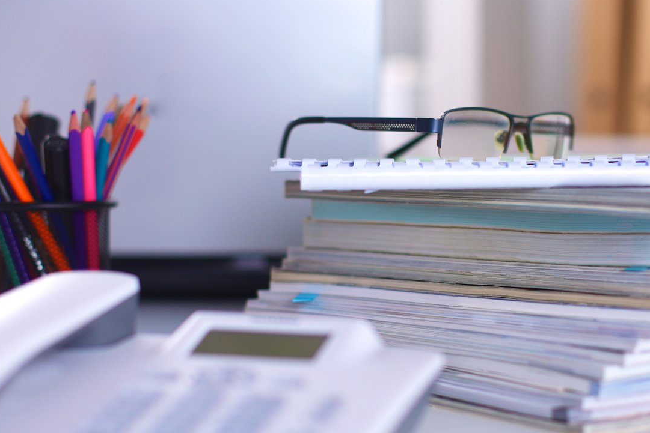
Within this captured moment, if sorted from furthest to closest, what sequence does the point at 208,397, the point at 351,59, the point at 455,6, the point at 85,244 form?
the point at 455,6
the point at 351,59
the point at 85,244
the point at 208,397

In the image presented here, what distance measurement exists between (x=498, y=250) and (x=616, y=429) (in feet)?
0.48

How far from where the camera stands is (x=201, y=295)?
3.12 feet

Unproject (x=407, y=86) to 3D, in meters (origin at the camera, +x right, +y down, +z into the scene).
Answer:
(0.20, -0.32, 2.10)

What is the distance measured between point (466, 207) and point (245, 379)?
250 mm

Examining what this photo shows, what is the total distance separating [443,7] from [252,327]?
1.73 metres

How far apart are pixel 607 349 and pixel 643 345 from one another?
0.02 meters

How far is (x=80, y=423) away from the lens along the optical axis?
0.35 m

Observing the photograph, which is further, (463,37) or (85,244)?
(463,37)

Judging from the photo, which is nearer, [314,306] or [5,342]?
[5,342]

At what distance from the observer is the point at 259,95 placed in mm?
903

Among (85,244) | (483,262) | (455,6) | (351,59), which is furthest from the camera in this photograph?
(455,6)

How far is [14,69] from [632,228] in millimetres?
675

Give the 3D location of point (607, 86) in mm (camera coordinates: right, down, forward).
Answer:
(605, -280, 1838)

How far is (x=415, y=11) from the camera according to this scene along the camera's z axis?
7.47 ft

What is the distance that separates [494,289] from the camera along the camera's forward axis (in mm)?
548

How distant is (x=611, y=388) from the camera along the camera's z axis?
470mm

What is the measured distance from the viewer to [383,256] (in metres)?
0.62

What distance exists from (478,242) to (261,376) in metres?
0.25

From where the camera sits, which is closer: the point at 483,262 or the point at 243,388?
the point at 243,388

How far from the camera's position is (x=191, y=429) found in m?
0.33

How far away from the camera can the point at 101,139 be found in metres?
0.68

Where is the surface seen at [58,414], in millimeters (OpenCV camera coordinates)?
(-109, 81, 358)
